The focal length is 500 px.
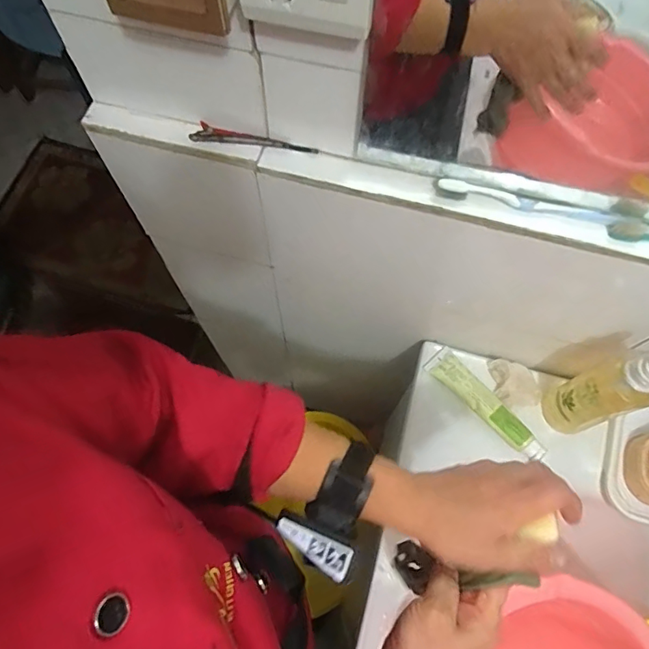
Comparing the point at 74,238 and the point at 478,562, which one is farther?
the point at 74,238

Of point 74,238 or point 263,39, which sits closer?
point 263,39

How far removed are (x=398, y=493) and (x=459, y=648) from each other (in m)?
0.107

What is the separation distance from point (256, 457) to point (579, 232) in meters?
0.340

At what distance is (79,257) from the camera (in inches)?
70.10

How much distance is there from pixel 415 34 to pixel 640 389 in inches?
18.64

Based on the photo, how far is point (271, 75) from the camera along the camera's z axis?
16.18 inches

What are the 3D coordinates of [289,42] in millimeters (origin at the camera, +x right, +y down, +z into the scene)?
(-26, -211, 375)

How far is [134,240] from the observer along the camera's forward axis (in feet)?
5.784

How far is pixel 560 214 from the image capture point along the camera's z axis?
447mm

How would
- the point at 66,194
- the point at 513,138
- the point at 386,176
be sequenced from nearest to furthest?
the point at 386,176
the point at 513,138
the point at 66,194

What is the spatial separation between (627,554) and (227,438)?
1.960 ft

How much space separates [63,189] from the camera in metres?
1.691

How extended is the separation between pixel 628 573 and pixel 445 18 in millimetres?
731

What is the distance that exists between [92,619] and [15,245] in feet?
6.132

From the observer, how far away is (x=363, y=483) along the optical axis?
37.7 cm

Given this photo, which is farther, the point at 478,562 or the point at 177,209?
the point at 177,209

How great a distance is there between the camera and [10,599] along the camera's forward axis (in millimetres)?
194

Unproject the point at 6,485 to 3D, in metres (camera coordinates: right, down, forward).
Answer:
(-0.134, 0.068, 0.211)

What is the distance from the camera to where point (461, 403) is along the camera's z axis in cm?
68.4

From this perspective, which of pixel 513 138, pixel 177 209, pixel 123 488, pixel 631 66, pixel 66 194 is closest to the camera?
pixel 123 488

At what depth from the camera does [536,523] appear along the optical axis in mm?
371

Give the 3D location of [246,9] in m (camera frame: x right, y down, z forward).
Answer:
(-0.052, -0.211, 0.334)
